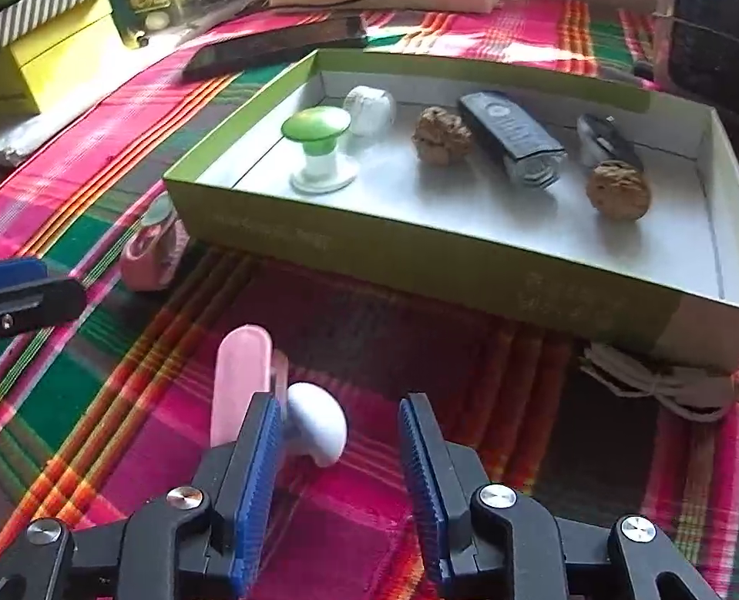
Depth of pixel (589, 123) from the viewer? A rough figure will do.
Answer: 204 mm
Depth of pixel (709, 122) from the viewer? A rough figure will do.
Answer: 193 mm
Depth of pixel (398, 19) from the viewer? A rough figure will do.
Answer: 404 mm
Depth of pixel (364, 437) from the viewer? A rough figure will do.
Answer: 146 mm
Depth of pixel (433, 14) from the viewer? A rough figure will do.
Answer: 399 mm
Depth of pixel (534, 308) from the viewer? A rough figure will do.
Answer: 154 mm
